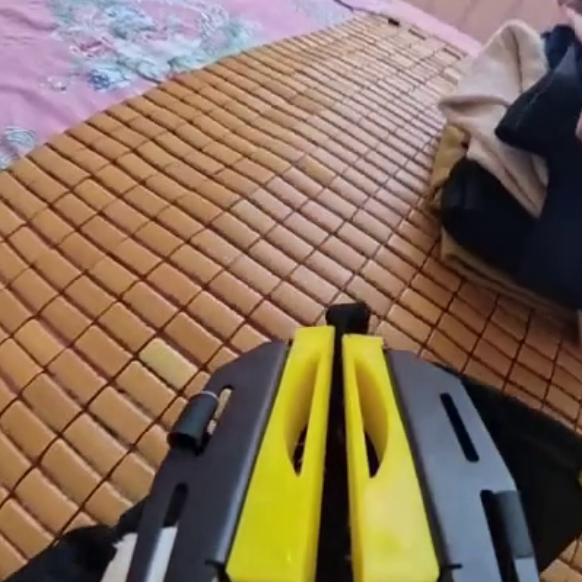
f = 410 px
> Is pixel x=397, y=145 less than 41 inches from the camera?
Yep
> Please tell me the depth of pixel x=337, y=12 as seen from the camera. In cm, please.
63.7 centimetres
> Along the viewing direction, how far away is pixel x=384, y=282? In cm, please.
31.8 centimetres
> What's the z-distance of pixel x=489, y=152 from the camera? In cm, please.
31.3 centimetres
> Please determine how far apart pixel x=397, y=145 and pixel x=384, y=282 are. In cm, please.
19.4 centimetres
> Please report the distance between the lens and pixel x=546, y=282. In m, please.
0.287 metres
